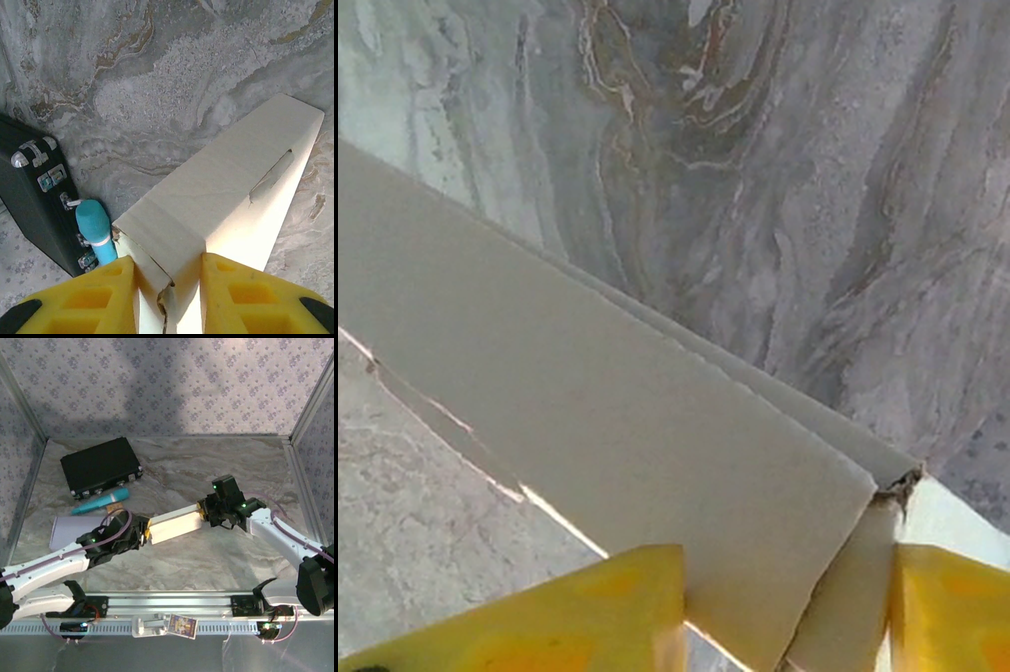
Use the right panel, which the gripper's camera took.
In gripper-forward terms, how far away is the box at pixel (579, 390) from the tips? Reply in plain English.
Measured along the approach axis, the fingertips are short of the box at pixel (579, 390) by 2.1cm.
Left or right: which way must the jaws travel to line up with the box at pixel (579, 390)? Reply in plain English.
For alignment with the box at pixel (579, 390), the direction of travel is left.
